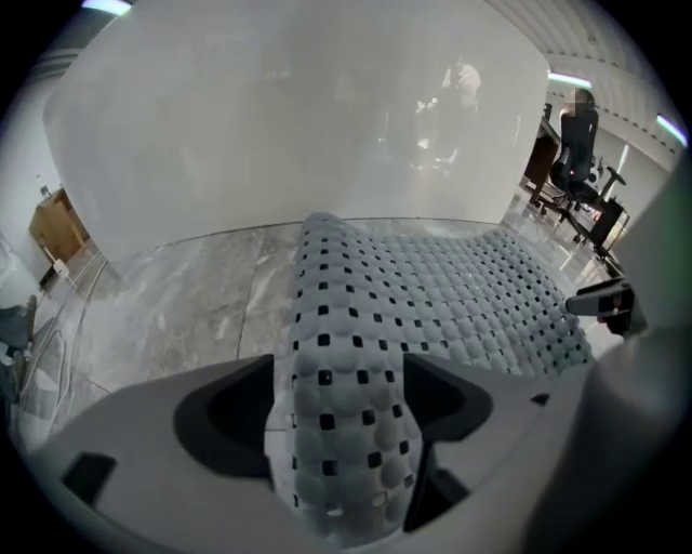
Need depth of the spot at pixel (248, 365) from the camera. Use centimetres.
6.5

Measured from the camera, is the spot at pixel (416, 194) farther than the point at (303, 131)?
Yes

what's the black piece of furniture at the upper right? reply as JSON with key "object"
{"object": "office chair"}

How much more distant than the spot at pixel (238, 353) is the spot at pixel (240, 137), in centimetres?
4.7

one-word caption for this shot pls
Mat

Tell me if the spot at pixel (315, 146) is nearer to the camera than 10 cm.
No

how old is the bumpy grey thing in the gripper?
Can't tell from the photo

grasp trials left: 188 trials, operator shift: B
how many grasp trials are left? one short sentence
There are 188 trials left.

